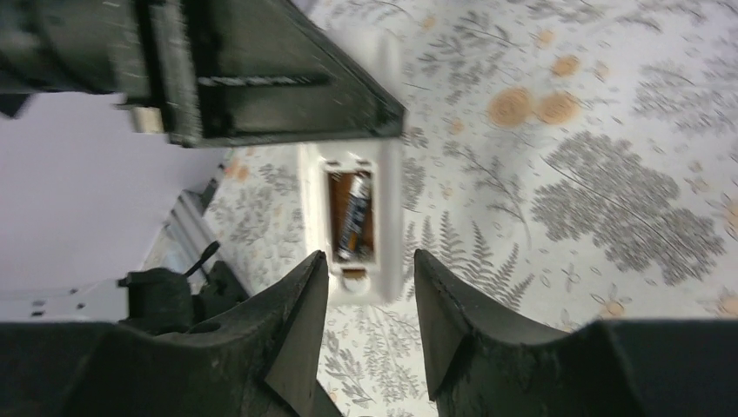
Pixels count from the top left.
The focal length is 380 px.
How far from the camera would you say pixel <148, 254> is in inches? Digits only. 27.9
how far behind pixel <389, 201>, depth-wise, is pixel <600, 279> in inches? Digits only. 3.7
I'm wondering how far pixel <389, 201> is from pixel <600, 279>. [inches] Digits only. 7.5
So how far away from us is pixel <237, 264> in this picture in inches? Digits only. 21.1
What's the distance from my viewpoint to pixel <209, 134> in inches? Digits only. 5.5
